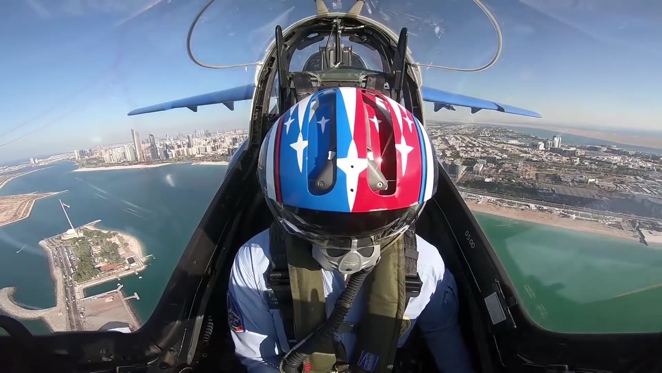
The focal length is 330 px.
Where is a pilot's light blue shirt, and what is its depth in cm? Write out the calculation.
Position in the image: (269, 325)
Opposite edges: (227, 305), (456, 313)
Size in pixels = sqrt((456 - 227)^2 + (313 - 305)^2) = 229 px
Actual size ≈ 46.9 cm
Distance = focal length * actual size / size in pixels = 330 * 46.9 / 229 = 67.6 cm
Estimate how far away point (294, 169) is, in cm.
56.0
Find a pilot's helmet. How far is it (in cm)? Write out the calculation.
Position in the image: (347, 174)
Opposite edges: (347, 273), (348, 87)
Size in pixels = sqrt((348 - 347)^2 + (273 - 87)^2) = 186 px
Actual size ≈ 31.6 cm
Distance = focal length * actual size / size in pixels = 330 * 31.6 / 186 = 56.1 cm
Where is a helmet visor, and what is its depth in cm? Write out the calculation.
Position in the image: (346, 225)
Opposite edges: (281, 222), (408, 226)
Size in pixels = sqrt((408 - 281)^2 + (226 - 222)^2) = 127 px
Actual size ≈ 21.3 cm
Distance = focal length * actual size / size in pixels = 330 * 21.3 / 127 = 55.3 cm
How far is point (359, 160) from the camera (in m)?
0.53
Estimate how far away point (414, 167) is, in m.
0.58
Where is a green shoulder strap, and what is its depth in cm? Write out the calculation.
Position in the image: (309, 302)
Opposite edges: (294, 235), (321, 372)
Size in pixels = sqrt((321 - 294)^2 + (372 - 235)^2) = 140 px
Actual size ≈ 26.5 cm
Distance = focal length * actual size / size in pixels = 330 * 26.5 / 140 = 62.5 cm
